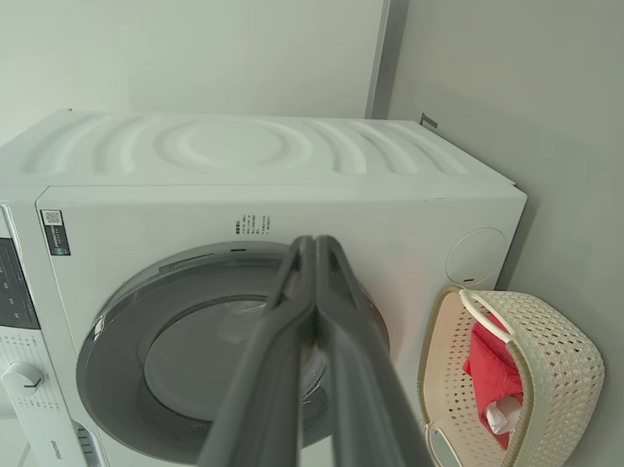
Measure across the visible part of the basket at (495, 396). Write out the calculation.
True size ≈ 24.8 cm
Edge pixels: (418, 383), (592, 413)
Size in the image = √((592 - 418)² + (413 - 383)²) = 177 px
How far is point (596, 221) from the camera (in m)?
0.49
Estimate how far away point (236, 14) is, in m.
0.94
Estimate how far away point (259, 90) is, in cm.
103.3
